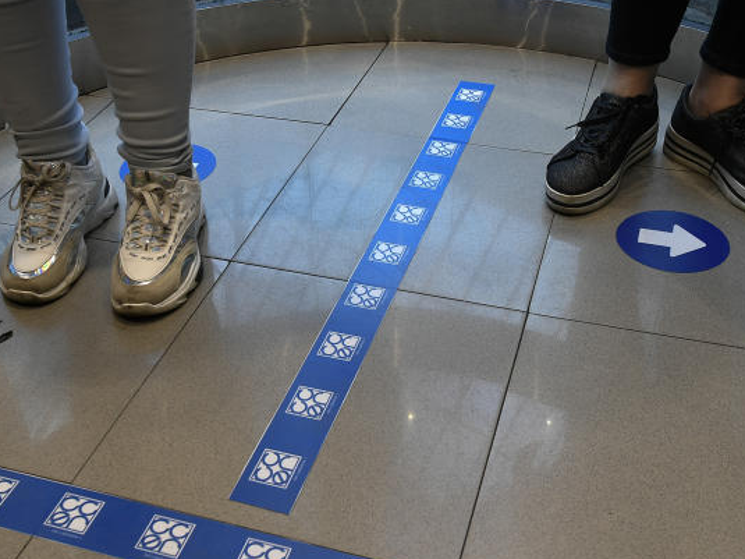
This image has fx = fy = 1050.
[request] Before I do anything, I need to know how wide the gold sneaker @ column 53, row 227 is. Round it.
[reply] I'd put it at 12 centimeters.
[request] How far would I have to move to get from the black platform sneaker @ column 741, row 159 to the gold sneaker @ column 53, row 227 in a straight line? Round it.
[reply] I'd say 96 centimeters.
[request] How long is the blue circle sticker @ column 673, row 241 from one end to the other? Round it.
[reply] Around 15 centimeters long.
